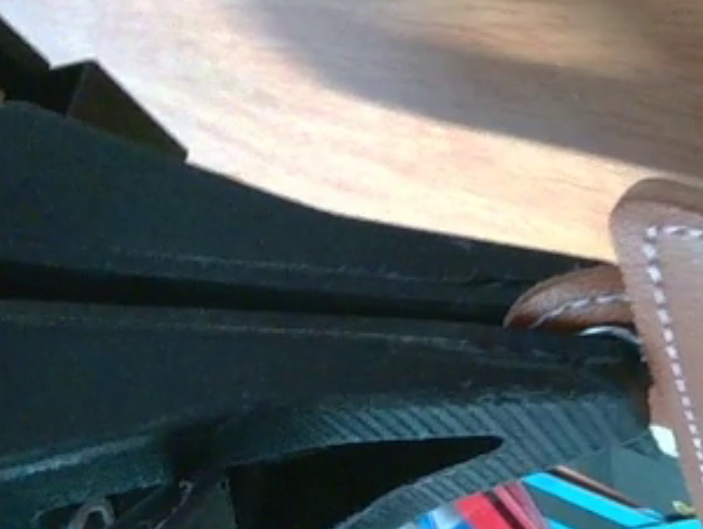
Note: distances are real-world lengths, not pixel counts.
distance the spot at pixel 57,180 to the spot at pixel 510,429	5.7 centimetres
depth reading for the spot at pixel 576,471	19.9 centimetres
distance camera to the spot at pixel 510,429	9.5 centimetres
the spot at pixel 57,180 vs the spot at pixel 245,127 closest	The spot at pixel 57,180
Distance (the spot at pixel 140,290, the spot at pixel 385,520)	4.1 centimetres
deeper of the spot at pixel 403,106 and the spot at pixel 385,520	The spot at pixel 403,106
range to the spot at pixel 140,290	10.3 centimetres
